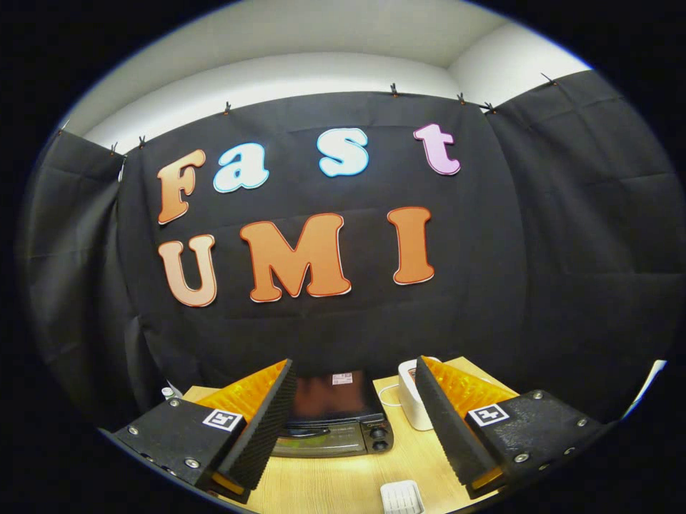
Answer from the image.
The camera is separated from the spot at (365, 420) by 11.9 inches.
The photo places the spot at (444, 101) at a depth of 32.6 inches.
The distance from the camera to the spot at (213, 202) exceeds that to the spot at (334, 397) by 14.4 inches.
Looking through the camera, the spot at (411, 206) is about 31.1 inches away.
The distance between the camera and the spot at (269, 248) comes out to 29.3 inches.
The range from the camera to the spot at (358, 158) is 31.3 inches.
